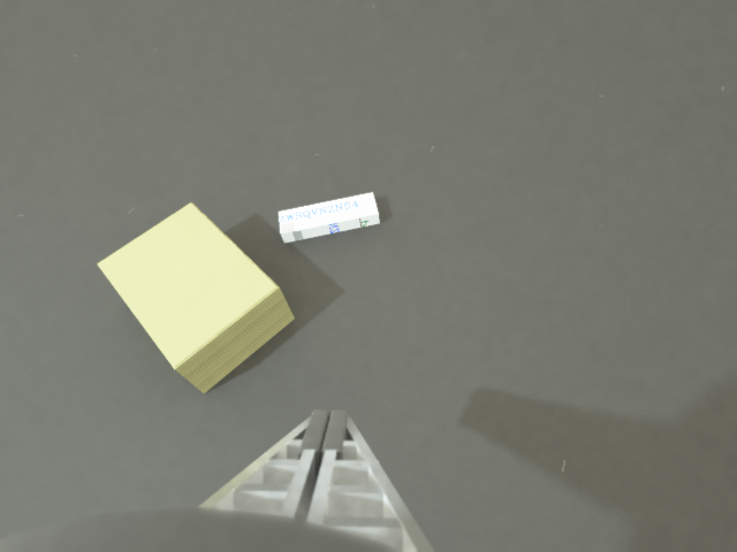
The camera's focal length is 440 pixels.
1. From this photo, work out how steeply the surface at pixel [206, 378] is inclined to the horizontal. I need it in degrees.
90
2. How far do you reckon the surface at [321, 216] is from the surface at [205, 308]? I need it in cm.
9.3
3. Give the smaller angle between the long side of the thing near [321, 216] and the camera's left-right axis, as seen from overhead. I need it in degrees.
11
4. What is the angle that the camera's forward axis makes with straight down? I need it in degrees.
34
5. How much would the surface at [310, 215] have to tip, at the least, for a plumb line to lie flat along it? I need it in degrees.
90
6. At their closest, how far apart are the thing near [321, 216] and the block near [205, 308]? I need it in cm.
2.9
